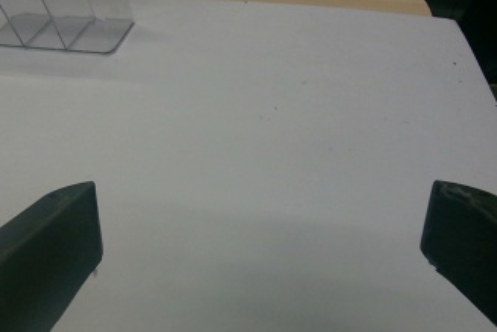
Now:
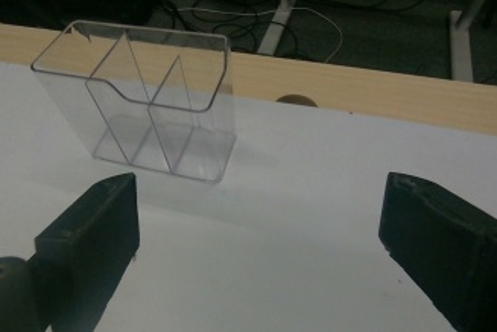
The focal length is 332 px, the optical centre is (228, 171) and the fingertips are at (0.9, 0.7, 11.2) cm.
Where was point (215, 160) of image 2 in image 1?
[110, 39]
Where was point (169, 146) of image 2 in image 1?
[65, 32]
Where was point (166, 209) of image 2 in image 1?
[58, 76]
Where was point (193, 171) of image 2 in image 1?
[88, 47]
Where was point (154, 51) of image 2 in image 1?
out of view
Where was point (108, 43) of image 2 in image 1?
out of view
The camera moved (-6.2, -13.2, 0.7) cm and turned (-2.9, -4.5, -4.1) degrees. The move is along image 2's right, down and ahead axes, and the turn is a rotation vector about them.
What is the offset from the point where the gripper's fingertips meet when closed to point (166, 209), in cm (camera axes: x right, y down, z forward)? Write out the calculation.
Same point in image 1: (58, 76)
Lens distortion: small
With the camera's turn undone = (58, 76) rotated by (2.9, 4.5, 4.1) degrees = (95, 50)
Disparity in y = 50 - 209 = -159 px
Pixels from centre = 50 - 171 = -121 px
Depth = (focal length · move down - pixels from centre · move ahead) / disparity = (332 · (-13.2) - (-121) · 0.7) / (-159) = (-4382.4 - (-84.7)) / (-159) = -4297.7 / (-159) = 27.0 cm
Right of the camera = (x - centre x) · depth / focal length = (166 - 228) · 27.0 / 332 = -5.0 cm
Down from the camera = (y - centre y) · depth / focal length = (209 - 171) · 27.0 / 332 = 3.1 cm
From the fingertips = (right, down, depth) - fingertips = (-5.0, 3.1, 27.0) - (0.9, 0.7, 11.2) = (-5.9, 2.4, 15.8) cm
If I closed now, would that point be between the fingertips? no
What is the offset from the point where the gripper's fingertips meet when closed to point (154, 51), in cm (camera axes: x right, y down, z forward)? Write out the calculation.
Same point in image 1: out of view, so can't triangulate
Estimated depth ≈ 26.5 cm
Right of the camera ≈ -6.0 cm
Down from the camera ≈ -9.7 cm
From the fingertips = (right, down, depth) - fingertips = (-6.0, -9.7, 26.5) - (0.9, 0.7, 11.2) = (-6.9, -10.4, 15.3) cm
If I closed now, would that point be between the fingertips? no
